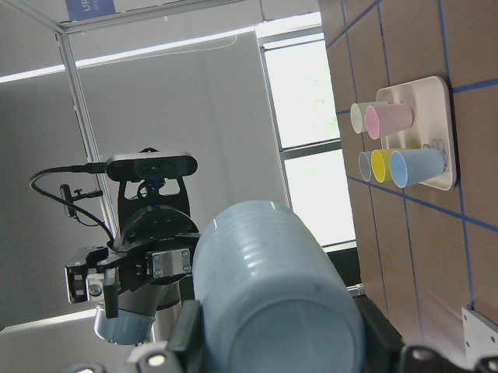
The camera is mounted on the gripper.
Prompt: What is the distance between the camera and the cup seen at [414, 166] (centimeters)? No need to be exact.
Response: 69 cm

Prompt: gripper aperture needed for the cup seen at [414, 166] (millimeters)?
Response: 64 mm

